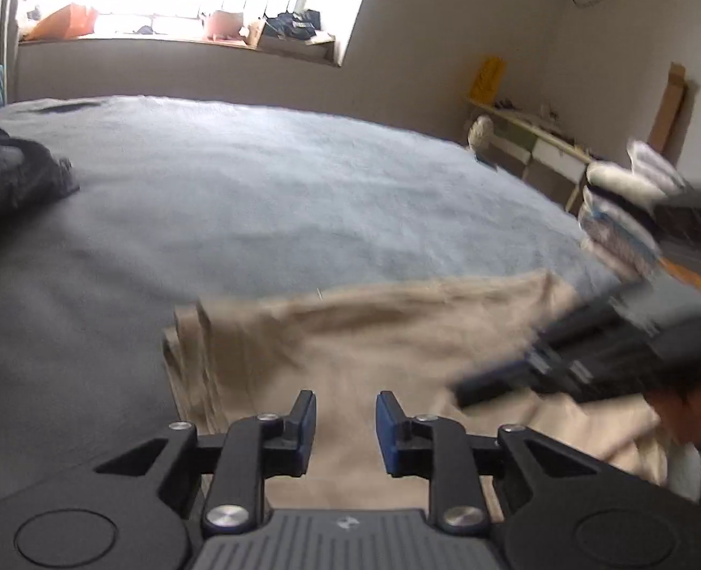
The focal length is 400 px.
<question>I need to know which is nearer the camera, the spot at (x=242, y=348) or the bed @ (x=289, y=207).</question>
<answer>Going with the spot at (x=242, y=348).</answer>
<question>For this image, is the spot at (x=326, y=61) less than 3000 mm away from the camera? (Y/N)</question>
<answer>Y.</answer>
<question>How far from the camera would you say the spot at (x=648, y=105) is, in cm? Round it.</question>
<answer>About 147 cm from the camera.</answer>
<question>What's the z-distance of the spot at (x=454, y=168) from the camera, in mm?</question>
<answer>I'd estimate 904 mm.</answer>
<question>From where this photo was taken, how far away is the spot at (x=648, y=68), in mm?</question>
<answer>Close to 1410 mm.</answer>
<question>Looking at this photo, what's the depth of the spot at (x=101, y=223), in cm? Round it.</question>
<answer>It's 32 cm away.</answer>
